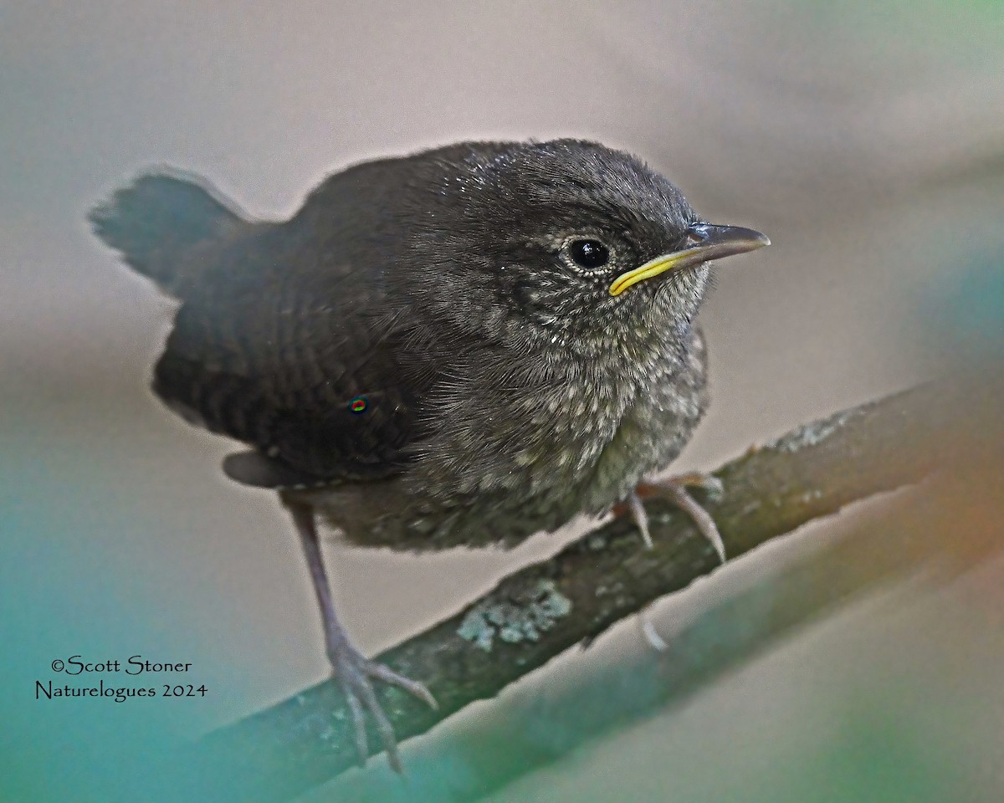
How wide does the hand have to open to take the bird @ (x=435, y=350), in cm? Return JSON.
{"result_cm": 4.8}
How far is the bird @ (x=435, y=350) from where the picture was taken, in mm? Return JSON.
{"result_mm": 131}
